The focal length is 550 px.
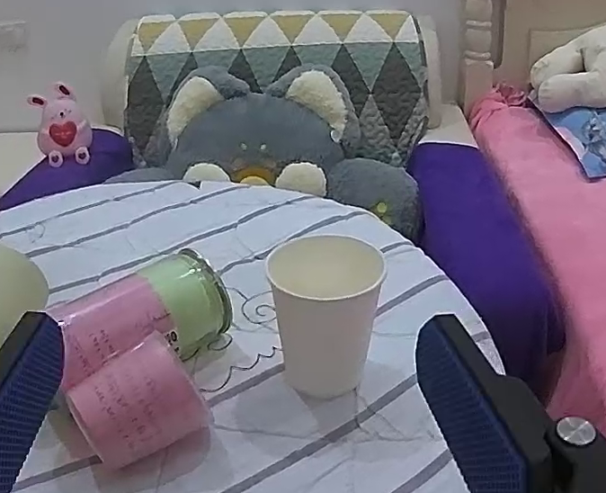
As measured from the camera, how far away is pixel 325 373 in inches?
13.12

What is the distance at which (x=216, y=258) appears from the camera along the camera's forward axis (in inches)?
19.02

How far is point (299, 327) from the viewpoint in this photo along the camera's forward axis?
31.3 cm

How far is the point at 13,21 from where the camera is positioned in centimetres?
126.1

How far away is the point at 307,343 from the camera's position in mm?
320

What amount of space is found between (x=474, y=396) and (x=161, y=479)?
0.246m

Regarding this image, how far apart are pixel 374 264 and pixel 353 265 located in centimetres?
1.7

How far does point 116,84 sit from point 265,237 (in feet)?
2.745

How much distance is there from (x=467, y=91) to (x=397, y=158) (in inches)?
11.89

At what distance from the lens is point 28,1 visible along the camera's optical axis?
1.226 meters

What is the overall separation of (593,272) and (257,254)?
48.6 centimetres

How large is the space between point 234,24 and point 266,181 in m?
0.406

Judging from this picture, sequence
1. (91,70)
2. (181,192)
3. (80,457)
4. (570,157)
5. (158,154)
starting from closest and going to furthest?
(80,457), (181,192), (570,157), (158,154), (91,70)

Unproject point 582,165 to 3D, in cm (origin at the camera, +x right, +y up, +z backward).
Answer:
(52.1, 13.4, -92.6)

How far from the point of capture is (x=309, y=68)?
3.549 ft

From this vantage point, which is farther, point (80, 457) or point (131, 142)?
point (131, 142)

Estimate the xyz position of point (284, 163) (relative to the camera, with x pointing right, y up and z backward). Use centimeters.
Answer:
(-3.3, 15.3, -101.6)

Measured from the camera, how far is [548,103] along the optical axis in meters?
1.056

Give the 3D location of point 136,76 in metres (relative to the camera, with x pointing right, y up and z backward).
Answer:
(-0.364, 0.372, -1.136)

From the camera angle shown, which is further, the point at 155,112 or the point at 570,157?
the point at 155,112

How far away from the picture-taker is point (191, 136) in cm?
104.4

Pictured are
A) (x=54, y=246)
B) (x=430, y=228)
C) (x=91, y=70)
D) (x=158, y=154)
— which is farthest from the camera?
(x=91, y=70)

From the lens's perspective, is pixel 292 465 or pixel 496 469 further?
pixel 292 465
